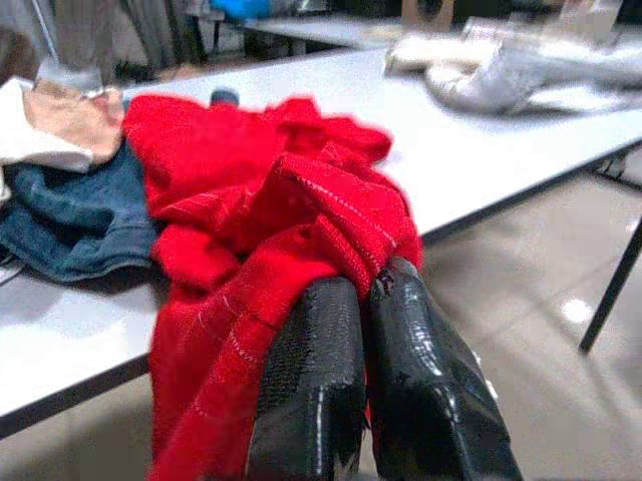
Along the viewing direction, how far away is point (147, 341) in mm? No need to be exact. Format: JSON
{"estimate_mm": 247}
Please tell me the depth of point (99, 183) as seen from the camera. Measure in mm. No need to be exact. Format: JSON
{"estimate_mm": 338}
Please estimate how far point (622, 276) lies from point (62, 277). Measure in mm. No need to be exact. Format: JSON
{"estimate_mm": 1046}
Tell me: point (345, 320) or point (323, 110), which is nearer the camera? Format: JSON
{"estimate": "point (345, 320)"}
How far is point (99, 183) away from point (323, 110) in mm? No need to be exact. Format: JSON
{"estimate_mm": 368}
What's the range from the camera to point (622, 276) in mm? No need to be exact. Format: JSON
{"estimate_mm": 896}
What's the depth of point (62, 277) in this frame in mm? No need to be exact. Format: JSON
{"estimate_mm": 290}
